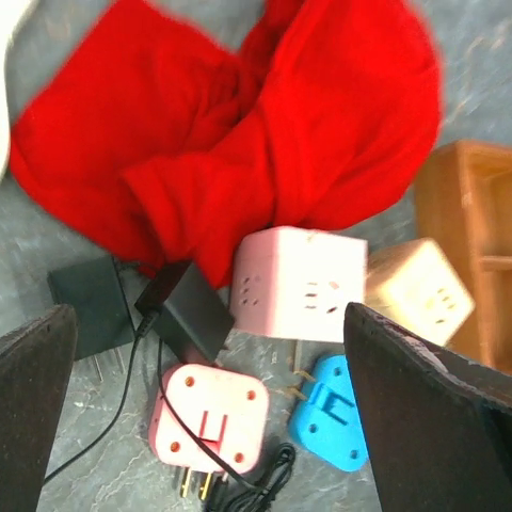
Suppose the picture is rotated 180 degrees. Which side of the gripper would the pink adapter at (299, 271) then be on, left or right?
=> Left.
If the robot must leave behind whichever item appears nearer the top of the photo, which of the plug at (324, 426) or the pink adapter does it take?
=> The plug.
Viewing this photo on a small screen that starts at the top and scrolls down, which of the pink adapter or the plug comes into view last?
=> The plug.
